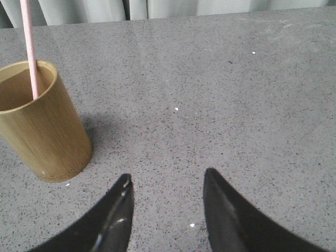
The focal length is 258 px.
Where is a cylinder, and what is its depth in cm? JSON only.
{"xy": [44, 126], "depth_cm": 25.6}
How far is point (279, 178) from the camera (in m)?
0.312
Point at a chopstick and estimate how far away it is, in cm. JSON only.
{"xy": [29, 47], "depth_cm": 27.7}
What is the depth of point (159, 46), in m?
0.527
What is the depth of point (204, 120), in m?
0.383
